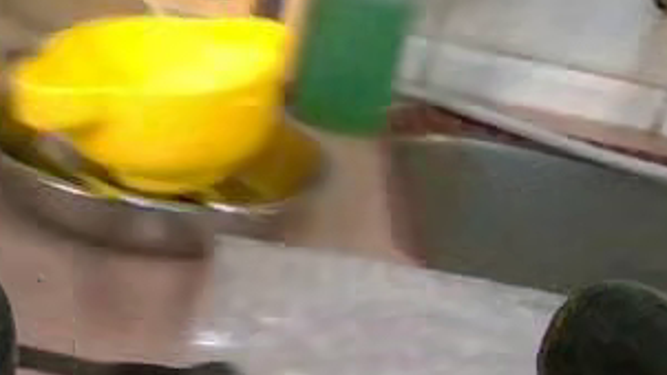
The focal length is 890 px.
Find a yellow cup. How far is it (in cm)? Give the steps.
Pixel: (166, 100)
Edge pixels: (13, 102), (278, 108)
Apparent size = √((278 - 13)² + (108 - 102)²) = 265 px
True size ≈ 11.3 cm
Distance from the camera = focal length · true size / apparent size = 890 · 11.3 / 265 = 38.0 cm
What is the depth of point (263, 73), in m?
0.374
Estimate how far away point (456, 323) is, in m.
0.305
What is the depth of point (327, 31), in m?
0.517
